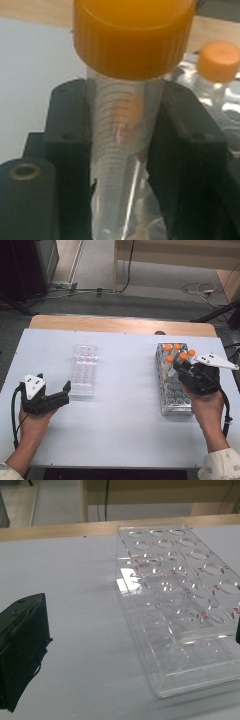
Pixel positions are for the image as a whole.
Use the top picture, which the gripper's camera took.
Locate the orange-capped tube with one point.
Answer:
(124, 117)

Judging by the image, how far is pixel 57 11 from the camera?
1.589 ft

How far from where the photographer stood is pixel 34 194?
0.214 feet

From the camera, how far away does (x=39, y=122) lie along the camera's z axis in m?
0.329

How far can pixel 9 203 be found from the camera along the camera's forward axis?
62 millimetres

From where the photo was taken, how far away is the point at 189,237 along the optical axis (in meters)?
0.084

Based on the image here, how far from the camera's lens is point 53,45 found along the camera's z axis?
40.2 centimetres

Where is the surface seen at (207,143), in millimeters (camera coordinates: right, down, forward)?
(17, 5, 78)

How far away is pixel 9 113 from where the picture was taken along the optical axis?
13.18 inches

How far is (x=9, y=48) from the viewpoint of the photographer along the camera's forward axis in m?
0.398

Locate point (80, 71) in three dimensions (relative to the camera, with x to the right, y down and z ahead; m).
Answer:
(-0.040, -0.048, 0.375)
